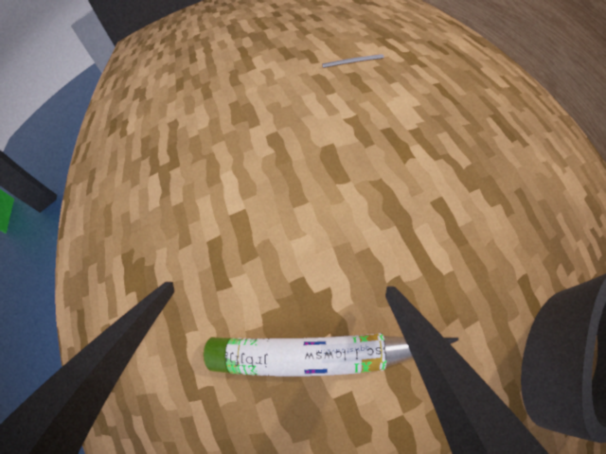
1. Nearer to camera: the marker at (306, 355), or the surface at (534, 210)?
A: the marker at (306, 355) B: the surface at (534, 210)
A: the marker at (306, 355)
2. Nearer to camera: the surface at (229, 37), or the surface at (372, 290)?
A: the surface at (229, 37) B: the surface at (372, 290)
B: the surface at (372, 290)
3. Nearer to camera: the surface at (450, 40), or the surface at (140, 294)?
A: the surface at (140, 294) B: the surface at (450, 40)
A: the surface at (140, 294)
